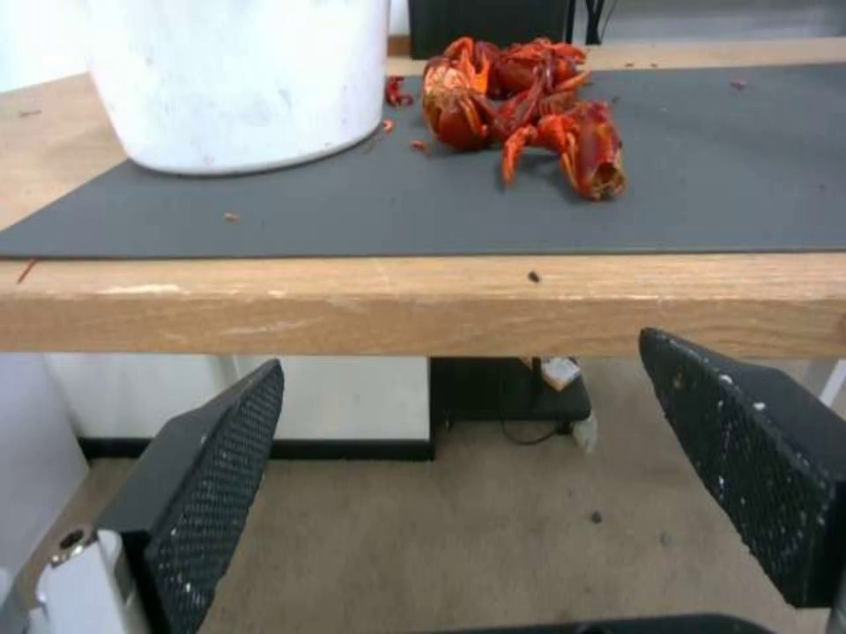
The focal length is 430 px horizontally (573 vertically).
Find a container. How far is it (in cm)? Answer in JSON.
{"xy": [215, 86], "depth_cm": 23.4}
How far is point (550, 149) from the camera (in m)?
0.25
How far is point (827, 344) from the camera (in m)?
0.16
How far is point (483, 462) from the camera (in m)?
1.12
